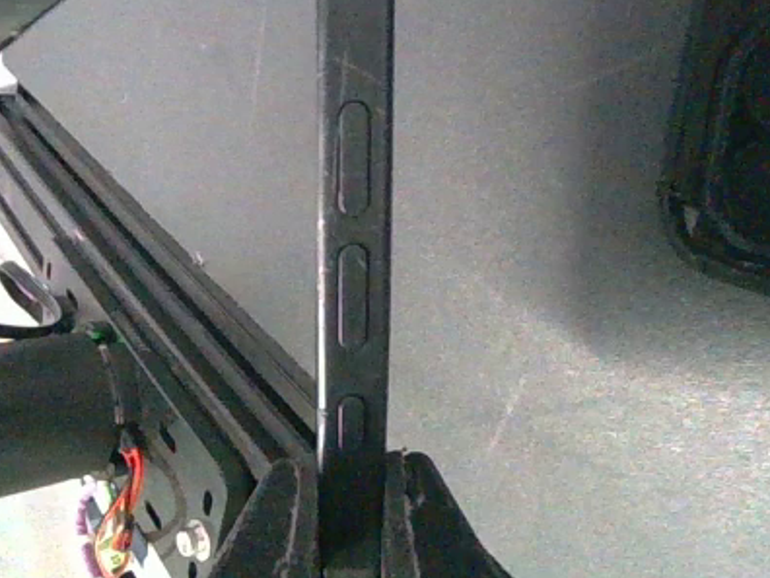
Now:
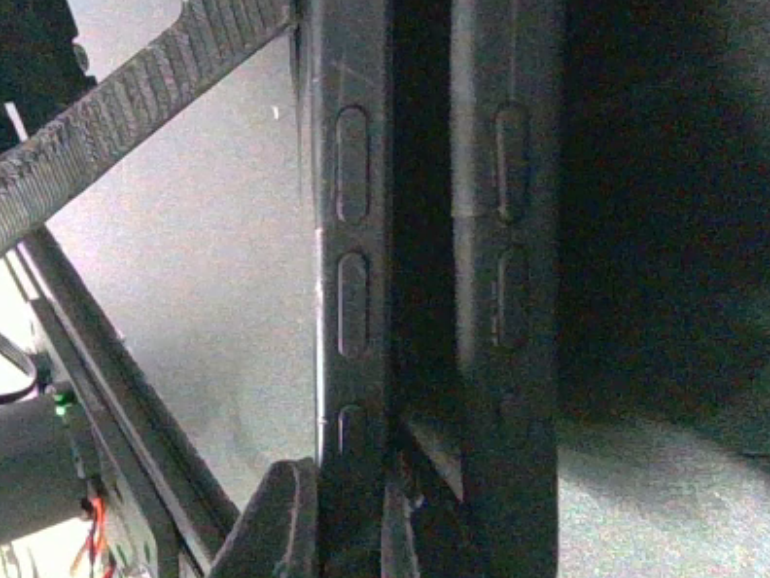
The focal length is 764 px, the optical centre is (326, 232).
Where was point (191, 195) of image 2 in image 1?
hidden
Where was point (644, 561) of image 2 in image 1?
out of view
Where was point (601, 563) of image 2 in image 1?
out of view
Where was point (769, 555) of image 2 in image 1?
out of view
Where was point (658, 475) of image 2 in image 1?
out of view
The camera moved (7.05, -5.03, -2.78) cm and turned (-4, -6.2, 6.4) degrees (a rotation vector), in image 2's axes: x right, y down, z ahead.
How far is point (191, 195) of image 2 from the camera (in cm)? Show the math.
In image 1: hidden, so can't triangulate
Depth ≈ 22.8 cm
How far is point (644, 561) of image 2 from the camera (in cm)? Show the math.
In image 1: out of view, so can't triangulate
Depth ≈ 10.8 cm
